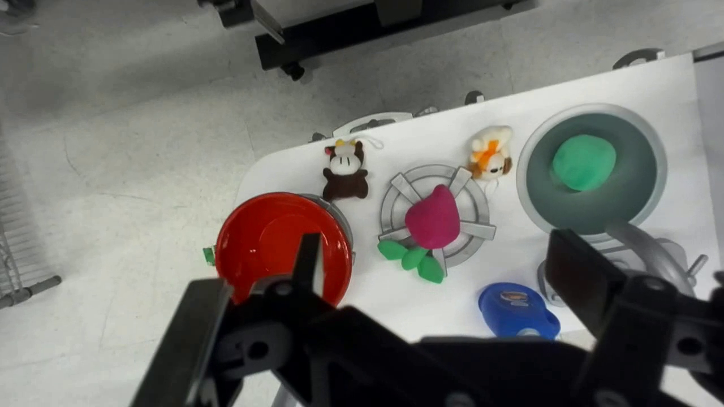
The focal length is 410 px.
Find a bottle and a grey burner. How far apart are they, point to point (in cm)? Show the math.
Bottle: pixel (511, 308), depth: about 45.6 cm
Grey burner: pixel (478, 229), depth: about 50.1 cm
Difference in the image plane: about 8.8 cm
Depth difference = 50.1 - 45.6 = 4.5 cm
Distance = sqrt(difference in the image plane^2 + depth difference^2) = sqrt(8.8^2 + 4.5^2) = 9.9 cm
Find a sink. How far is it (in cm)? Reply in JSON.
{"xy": [650, 146], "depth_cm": 48.9}
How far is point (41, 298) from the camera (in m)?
1.14
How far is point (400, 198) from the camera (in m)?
0.52
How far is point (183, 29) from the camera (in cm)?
98.6
